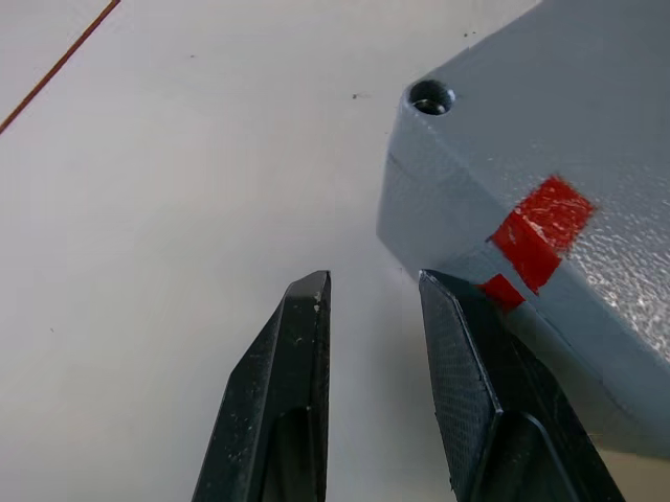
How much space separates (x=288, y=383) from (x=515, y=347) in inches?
1.47

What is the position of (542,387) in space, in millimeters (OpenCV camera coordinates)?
(31, 21, 61)

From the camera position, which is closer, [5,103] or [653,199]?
[653,199]

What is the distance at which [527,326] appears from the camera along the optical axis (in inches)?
3.00

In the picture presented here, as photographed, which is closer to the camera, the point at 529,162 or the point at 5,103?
the point at 529,162

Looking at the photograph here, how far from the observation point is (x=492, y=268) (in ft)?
0.253

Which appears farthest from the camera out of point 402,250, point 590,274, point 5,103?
point 5,103

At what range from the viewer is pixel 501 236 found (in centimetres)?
7.0

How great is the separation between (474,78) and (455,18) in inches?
3.75

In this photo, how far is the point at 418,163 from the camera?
78 millimetres

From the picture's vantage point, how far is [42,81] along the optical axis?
5.70 inches

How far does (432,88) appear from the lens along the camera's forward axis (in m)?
0.075

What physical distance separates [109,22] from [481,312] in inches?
6.71

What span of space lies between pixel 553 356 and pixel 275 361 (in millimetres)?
51

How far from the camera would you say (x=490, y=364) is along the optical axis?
64mm

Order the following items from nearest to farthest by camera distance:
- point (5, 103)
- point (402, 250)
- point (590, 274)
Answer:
point (590, 274) → point (402, 250) → point (5, 103)

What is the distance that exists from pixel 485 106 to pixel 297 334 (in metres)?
0.051

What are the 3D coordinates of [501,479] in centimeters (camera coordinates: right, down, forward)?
(2.5, 3.5, 6.2)

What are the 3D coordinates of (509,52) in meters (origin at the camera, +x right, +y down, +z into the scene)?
(0.033, -0.037, 0.077)

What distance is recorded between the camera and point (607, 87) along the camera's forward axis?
7.4cm

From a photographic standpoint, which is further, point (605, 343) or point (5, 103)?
point (5, 103)

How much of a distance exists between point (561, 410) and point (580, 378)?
1.9cm

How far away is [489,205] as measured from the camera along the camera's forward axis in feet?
0.225
